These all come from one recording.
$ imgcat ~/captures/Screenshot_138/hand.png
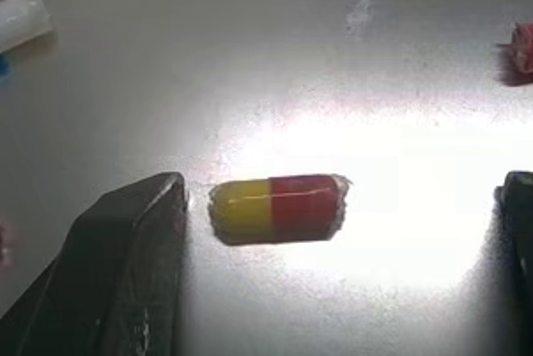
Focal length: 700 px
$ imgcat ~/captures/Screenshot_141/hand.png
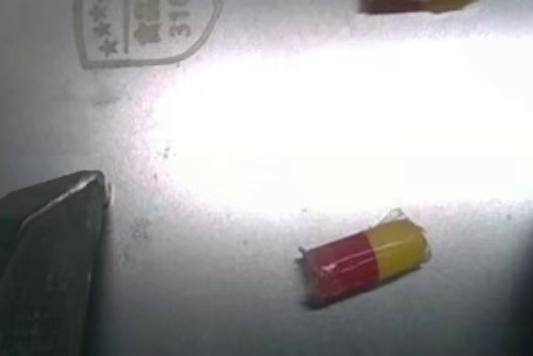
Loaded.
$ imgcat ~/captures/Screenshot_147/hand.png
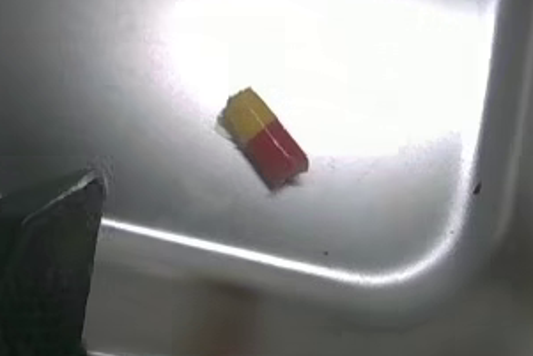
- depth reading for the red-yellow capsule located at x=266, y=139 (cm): 13
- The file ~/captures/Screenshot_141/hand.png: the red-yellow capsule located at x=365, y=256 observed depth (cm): 10
